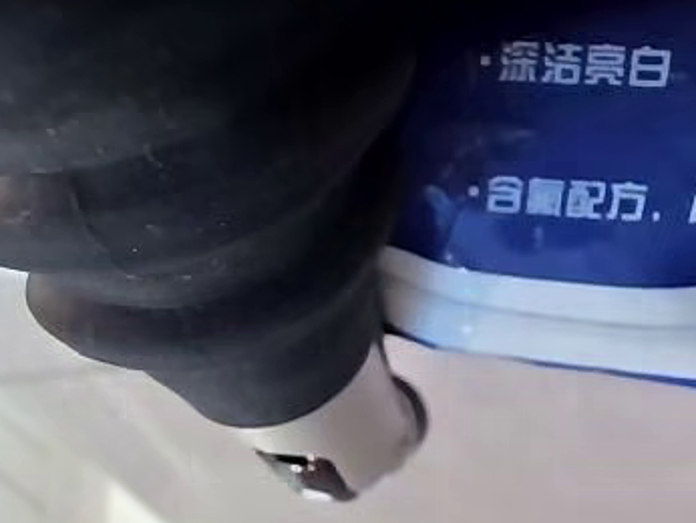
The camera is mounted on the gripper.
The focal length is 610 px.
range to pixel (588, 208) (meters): 0.07
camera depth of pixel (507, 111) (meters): 0.07
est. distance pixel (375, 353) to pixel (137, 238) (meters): 0.04
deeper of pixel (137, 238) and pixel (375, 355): pixel (375, 355)
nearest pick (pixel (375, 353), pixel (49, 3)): pixel (49, 3)
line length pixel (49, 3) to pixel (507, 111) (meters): 0.05
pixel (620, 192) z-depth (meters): 0.07
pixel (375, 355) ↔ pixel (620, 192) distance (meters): 0.04
